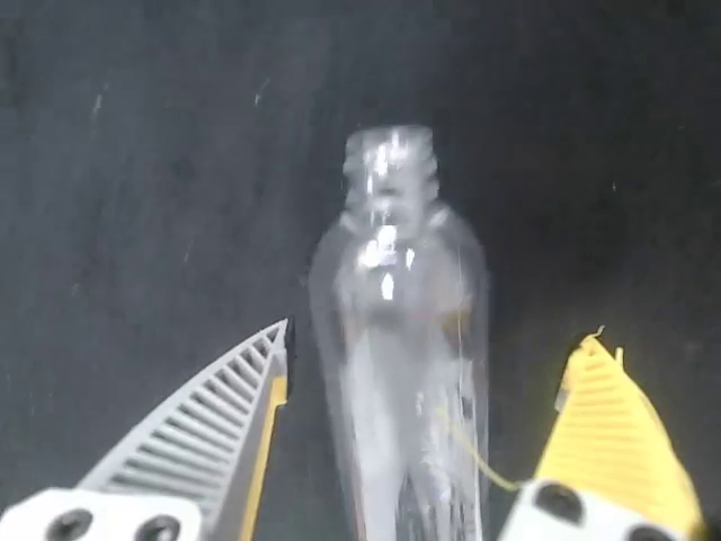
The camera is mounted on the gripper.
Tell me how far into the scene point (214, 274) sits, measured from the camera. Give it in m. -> 0.143 metres.
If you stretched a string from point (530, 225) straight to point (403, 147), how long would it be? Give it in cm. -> 4.0 centimetres.
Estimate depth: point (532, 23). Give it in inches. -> 4.5 inches.
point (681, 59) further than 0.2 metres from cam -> No.
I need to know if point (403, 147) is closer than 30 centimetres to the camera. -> Yes.
